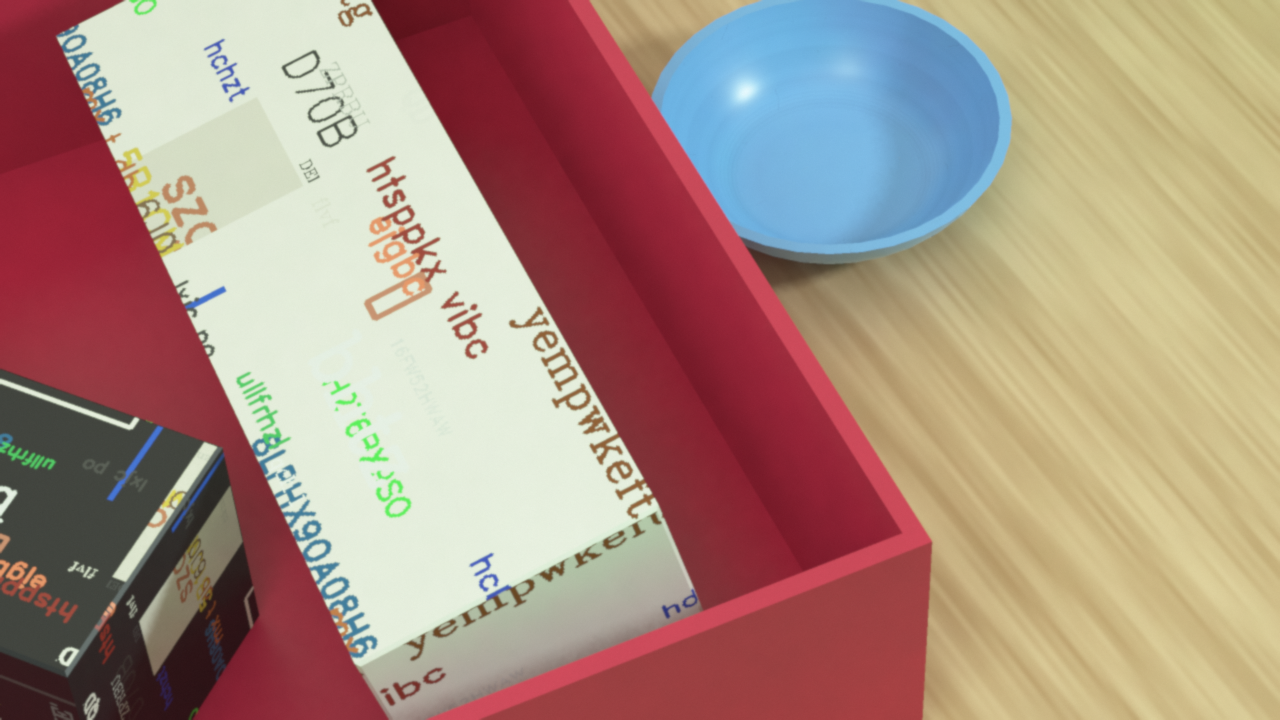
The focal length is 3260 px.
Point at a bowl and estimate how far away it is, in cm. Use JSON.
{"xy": [837, 124], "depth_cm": 84.6}
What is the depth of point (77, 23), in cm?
82.1
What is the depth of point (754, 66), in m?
0.85
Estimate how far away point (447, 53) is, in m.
0.87
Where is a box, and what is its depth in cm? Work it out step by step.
Location: (379, 346)
Opposite edges: (227, 394), (516, 257)
Size in the image = sqrt((516 - 227)**2 + (394 - 257)**2) = 320 px
Actual size ~ 7.0 cm
Depth = focal length * actual size / size in the image = 3260 * 7.0 / 320 = 71.3 cm
